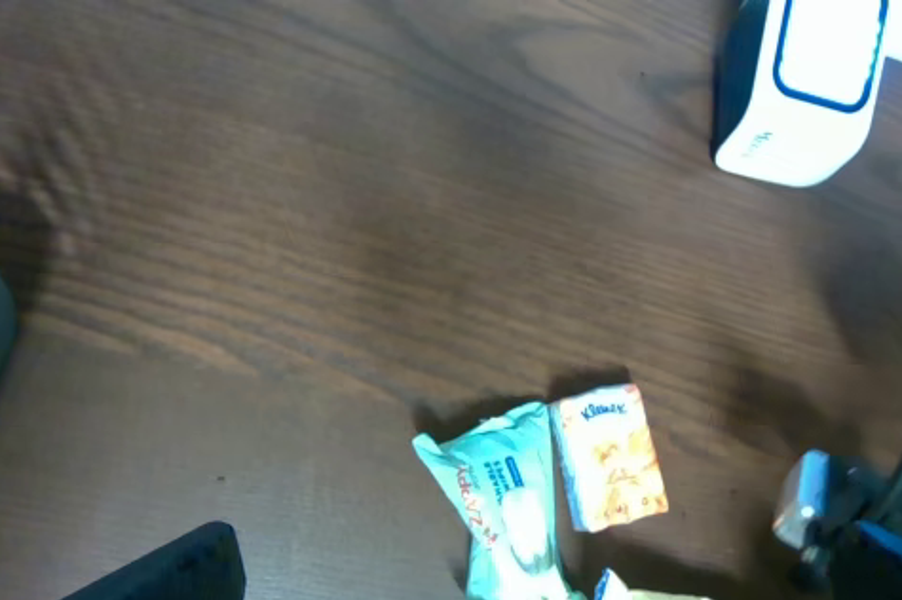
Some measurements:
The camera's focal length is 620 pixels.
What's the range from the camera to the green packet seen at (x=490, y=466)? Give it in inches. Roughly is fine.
12 inches
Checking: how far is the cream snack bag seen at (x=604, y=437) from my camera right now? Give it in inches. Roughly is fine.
13 inches
